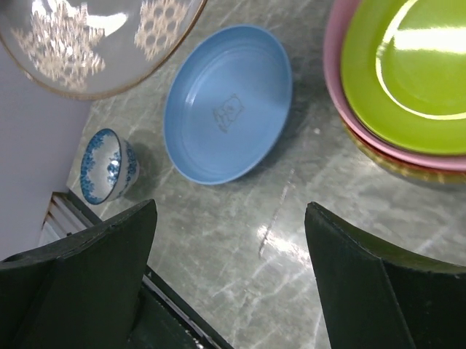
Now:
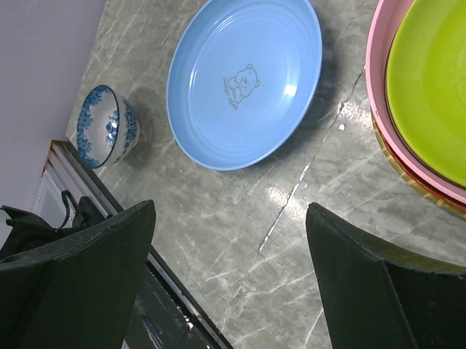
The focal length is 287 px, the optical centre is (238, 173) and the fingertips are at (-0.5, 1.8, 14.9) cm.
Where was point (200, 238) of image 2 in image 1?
[203, 255]
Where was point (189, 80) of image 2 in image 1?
[182, 115]
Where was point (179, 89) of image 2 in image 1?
[174, 124]
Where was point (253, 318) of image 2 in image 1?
[261, 323]
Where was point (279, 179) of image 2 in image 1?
[269, 185]
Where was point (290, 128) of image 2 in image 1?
[273, 137]
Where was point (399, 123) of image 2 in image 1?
[358, 111]
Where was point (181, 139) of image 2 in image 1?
[179, 164]
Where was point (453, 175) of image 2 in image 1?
[409, 145]
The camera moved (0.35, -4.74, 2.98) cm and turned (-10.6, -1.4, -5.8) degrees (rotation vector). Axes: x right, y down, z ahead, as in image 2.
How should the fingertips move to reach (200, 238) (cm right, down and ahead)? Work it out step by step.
Same point in image 1: (203, 255)
Lens distortion: small
Without the rotation = (203, 255) rotated by (10.6, 1.4, 5.8) degrees = (206, 196)
Shift in y = 196 - 238 = -42 px
Pixels from centre = 196 - 173 = 23 px
Depth = (focal length * move down - pixels from centre * move ahead) / shift = (287 * (-4.74) - 23 * 2.98) / (-42) = (-1360.38 - 68.54) / (-42) = -1428.92 / (-42) = 34.0 cm
Right of the camera = (x - centre x) * depth / focal length = (200 - 238) * 34.0 / 287 = -4.5 cm
Down from the camera = (y - centre y) * depth / focal length = (238 - 173) * 34.0 / 287 = 7.7 cm
Offset = (right, down, depth) - fingertips = (-4.5, 7.7, 34.0) - (-0.5, 1.8, 14.9) = (-4.0, 5.9, 19.1) cm
Is that point where the fingertips would close? no
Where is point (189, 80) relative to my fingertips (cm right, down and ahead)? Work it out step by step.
Same point in image 1: (182, 115)
Lens distortion: small
Without the rotation = (182, 115) rotated by (10.6, 1.4, 5.8) degrees = (195, 52)
Shift in y = 52 - 80 = -28 px
Pixels from centre = 52 - 173 = -121 px
Depth = (focal length * move down - pixels from centre * move ahead) / shift = (287 * (-4.74) - (-121) * 2.98) / (-28) = (-1360.38 - (-360.58)) / (-28) = -999.8 / (-28) = 35.7 cm
Right of the camera = (x - centre x) * depth / focal length = (189 - 238) * 35.7 / 287 = -6.1 cm
Down from the camera = (y - centre y) * depth / focal length = (80 - 173) * 35.7 / 287 = -11.6 cm
Offset = (right, down, depth) - fingertips = (-6.1, -11.6, 35.7) - (-0.5, 1.8, 14.9) = (-5.6, -13.4, 20.8) cm
Is that point where the fingertips would close? no
